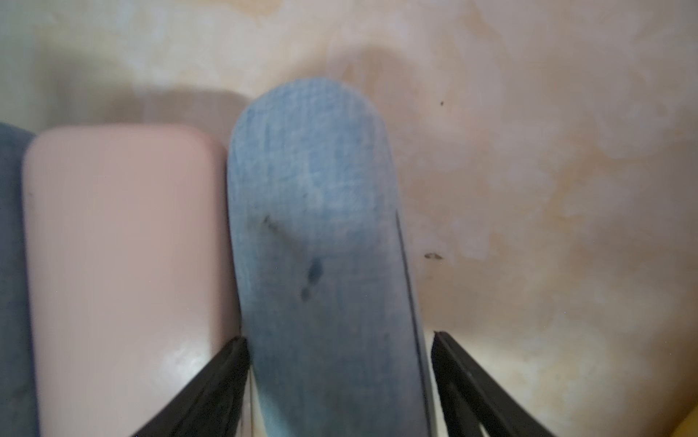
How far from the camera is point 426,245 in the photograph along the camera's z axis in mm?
112

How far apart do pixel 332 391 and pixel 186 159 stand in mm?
85

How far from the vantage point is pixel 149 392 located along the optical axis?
0.086 m

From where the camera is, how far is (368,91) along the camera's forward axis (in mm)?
110

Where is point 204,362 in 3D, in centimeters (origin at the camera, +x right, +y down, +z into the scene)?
(-4.8, 4.9, 8.6)

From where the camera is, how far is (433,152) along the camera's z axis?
110 mm

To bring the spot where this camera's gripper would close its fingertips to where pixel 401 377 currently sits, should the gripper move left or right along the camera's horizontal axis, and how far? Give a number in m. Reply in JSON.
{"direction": "right", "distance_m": 0.017}

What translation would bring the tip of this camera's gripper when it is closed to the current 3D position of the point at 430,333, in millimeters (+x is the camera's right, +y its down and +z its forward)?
(41, 1, 18)

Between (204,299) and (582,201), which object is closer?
(204,299)

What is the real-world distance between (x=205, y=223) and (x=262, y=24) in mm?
87

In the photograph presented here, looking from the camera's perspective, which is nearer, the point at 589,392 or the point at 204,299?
the point at 204,299

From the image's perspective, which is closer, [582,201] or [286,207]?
[286,207]

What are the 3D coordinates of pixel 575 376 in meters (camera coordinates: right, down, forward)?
(0.107, 0.070, 0.112)

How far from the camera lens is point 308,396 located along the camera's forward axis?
7.5 centimetres

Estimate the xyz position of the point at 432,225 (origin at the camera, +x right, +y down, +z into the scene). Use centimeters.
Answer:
(4.1, 0.6, 11.1)

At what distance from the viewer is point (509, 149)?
0.109 m

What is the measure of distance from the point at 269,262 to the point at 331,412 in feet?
0.150

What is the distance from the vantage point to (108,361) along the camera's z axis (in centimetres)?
8.6

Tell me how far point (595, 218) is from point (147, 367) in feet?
0.622

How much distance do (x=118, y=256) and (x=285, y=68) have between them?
9.5cm

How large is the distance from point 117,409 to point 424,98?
0.163 m

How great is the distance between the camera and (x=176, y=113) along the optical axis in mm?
113

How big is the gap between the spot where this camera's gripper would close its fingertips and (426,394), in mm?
32

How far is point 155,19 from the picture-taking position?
112mm

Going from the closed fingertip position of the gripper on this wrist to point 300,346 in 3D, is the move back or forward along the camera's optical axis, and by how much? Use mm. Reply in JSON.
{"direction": "back", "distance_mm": 19}
